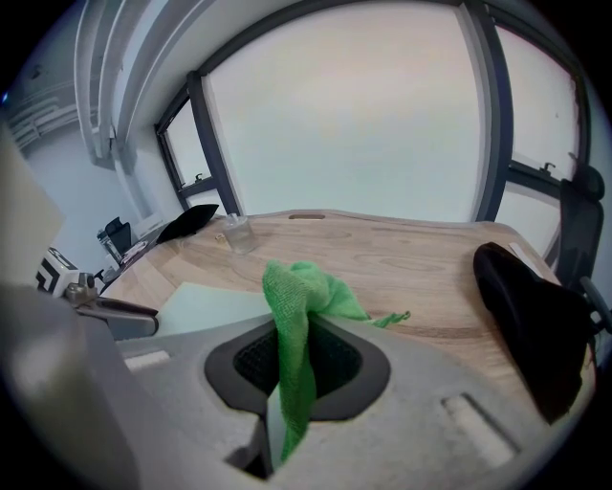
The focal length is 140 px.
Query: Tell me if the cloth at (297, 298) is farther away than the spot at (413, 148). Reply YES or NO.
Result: NO.
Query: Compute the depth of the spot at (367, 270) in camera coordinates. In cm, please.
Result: Approximately 22.7 cm.
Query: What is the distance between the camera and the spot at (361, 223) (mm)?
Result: Estimated at 353 mm.
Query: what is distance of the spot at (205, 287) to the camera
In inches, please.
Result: It's roughly 6.9 in from the lens.
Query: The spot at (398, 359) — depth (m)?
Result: Its depth is about 0.045 m.
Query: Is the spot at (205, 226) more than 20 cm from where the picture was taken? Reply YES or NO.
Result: YES.
